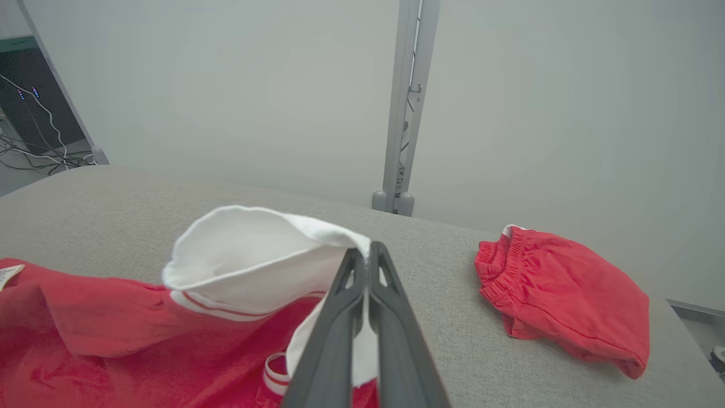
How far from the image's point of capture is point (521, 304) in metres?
0.270

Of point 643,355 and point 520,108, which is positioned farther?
point 520,108

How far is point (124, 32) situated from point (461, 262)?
91.4 cm

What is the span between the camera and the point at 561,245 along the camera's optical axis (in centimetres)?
33.4

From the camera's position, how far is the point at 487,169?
0.641 meters

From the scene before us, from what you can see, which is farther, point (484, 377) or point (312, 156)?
point (312, 156)

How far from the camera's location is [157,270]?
318 millimetres

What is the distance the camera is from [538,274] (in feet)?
1.008

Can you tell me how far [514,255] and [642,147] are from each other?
46.8 centimetres

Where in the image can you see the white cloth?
(255, 258)

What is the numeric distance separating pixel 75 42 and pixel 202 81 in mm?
386

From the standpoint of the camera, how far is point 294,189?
79.6 cm

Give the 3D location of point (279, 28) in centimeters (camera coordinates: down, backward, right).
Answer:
(-40.6, -56.5, -17.0)

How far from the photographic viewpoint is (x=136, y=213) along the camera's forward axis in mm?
409

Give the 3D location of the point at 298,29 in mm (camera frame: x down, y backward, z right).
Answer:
(-398, -559, -129)

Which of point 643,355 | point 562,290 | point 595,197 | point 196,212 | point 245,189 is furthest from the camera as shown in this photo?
point 595,197

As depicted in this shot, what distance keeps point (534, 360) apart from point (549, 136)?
491 mm

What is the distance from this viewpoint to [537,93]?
52.8cm
